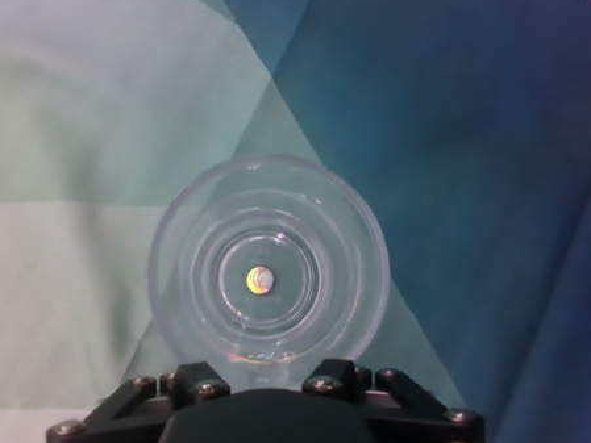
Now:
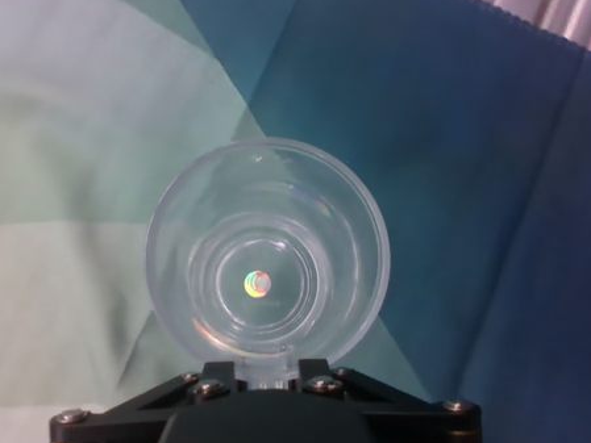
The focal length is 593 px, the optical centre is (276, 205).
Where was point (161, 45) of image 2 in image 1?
[177, 9]
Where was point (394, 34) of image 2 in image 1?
[439, 3]
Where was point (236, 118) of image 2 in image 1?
[259, 92]
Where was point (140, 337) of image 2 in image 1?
[144, 335]
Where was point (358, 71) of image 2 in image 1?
[398, 44]
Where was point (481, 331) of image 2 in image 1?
[532, 342]
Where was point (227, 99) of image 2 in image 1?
[249, 71]
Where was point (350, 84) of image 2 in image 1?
[388, 58]
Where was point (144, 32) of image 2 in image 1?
out of view
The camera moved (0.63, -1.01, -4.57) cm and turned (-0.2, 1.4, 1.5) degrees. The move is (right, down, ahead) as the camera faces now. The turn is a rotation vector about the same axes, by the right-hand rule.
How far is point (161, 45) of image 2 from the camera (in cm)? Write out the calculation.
Match in image 1: (177, 9)
Lens distortion: small
Corrected for the turn = (177, 9) rotated by (0.2, -1.4, -1.5) degrees = (157, 9)
Parallax in y = 9 - 45 = -36 px
Pixels from centre = 9 - 205 = -196 px
Depth = (focal length * move down - pixels from centre * move ahead) / parallax = (593 * (-1.01) - (-196) * (-4.57)) / (-36) = (-598.93 - 895.72) / (-36) = -1494.65 / (-36) = 41.5 cm
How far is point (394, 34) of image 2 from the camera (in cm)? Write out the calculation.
Match in image 1: (439, 3)
Lens distortion: small
Corrected for the turn = (439, 3) rotated by (0.2, -1.4, -1.5) degrees = (418, -2)
Parallax in y = -2 - 34 = -36 px
Pixels from centre = -2 - 205 = -207 px
Depth = (focal length * move down - pixels from centre * move ahead) / parallax = (593 * (-1.01) - (-207) * (-4.57)) / (-36) = (-598.93 - 945.99) / (-36) = -1544.92 / (-36) = 42.9 cm
